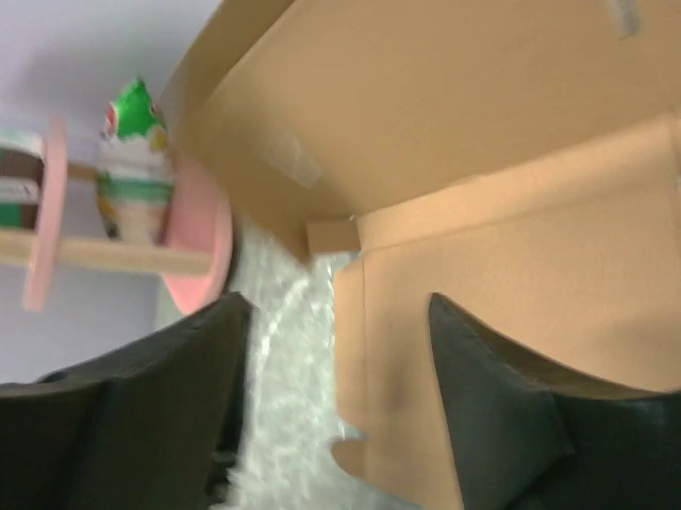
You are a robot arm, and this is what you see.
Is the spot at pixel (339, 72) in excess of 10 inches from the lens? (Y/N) N
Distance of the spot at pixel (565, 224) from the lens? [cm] 20.6
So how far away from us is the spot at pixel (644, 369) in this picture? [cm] 17.3
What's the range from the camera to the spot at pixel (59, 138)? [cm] 46.6
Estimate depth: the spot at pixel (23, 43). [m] 0.583
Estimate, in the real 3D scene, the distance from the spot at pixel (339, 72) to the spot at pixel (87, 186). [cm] 71.9
